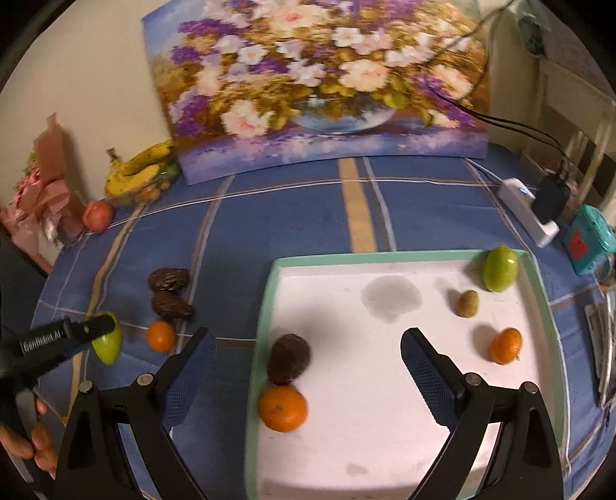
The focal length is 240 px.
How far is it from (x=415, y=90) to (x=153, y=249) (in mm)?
490

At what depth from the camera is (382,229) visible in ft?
0.860

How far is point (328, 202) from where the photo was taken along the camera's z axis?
301 millimetres

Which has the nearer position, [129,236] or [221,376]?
[221,376]

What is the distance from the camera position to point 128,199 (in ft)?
1.307

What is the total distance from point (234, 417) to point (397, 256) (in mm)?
217

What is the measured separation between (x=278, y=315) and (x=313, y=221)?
0.125m

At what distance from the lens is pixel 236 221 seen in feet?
1.027

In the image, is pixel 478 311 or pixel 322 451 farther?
pixel 478 311

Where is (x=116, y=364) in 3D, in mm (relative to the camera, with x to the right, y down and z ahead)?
(-251, 132, 213)

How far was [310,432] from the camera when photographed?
0.159 metres

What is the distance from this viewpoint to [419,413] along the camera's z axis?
15.1cm

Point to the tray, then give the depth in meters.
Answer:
[266,307], 0.205 meters

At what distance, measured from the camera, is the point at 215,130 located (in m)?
0.337

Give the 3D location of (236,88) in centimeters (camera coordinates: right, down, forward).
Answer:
(-11.2, -27.9, 28.8)

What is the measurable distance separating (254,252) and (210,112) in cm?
26.3

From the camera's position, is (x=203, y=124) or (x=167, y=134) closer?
(x=203, y=124)

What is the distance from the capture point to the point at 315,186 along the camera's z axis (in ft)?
1.076
